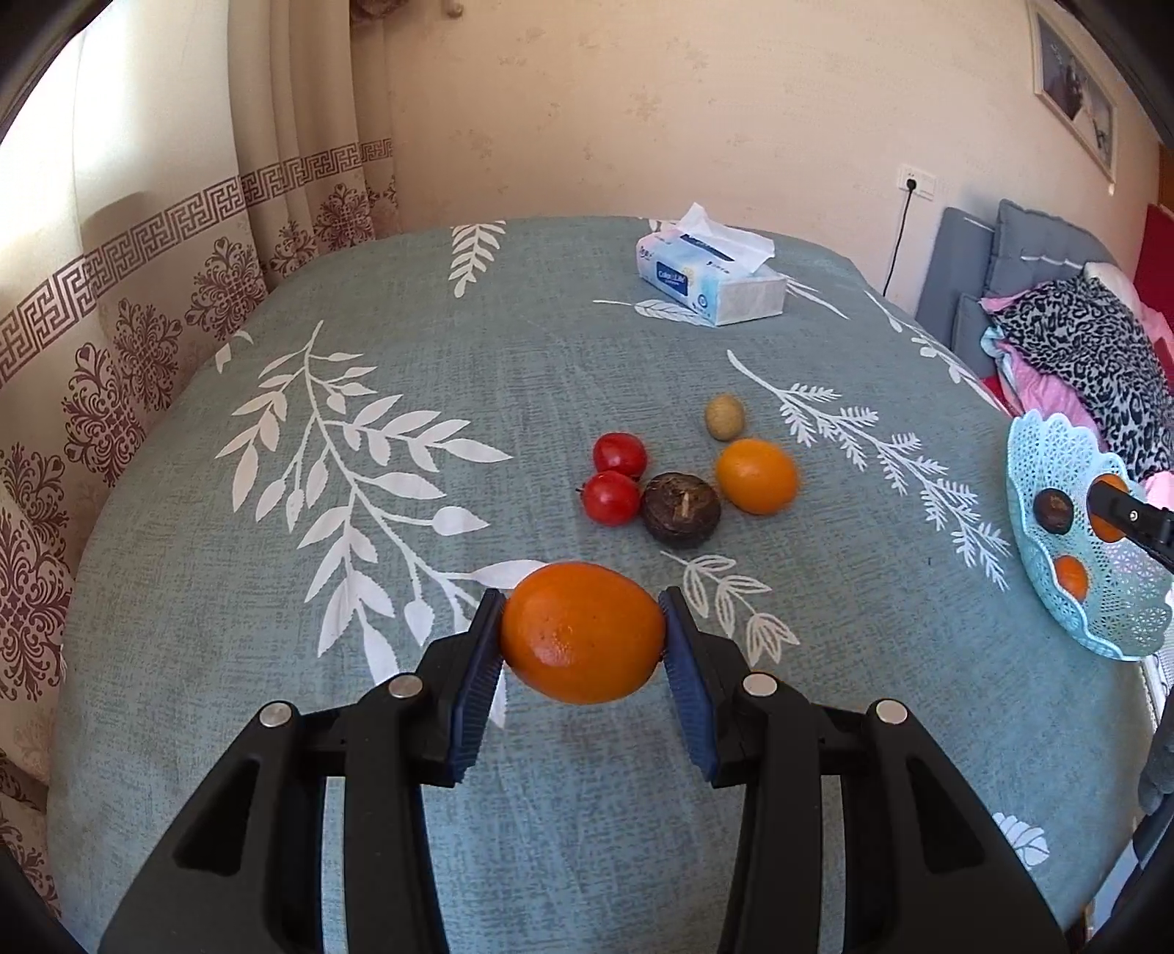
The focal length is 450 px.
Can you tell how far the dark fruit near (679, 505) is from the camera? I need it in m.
That's 0.204 metres.

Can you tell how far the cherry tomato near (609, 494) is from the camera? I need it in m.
That's 0.210 metres.

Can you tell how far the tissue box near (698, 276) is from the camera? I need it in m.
That's 0.345 metres.

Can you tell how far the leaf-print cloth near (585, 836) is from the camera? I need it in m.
That's 0.124 metres.

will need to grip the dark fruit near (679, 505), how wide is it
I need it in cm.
Best guess: 3.8 centimetres.

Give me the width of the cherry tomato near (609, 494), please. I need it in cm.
Roughly 2.8 centimetres.

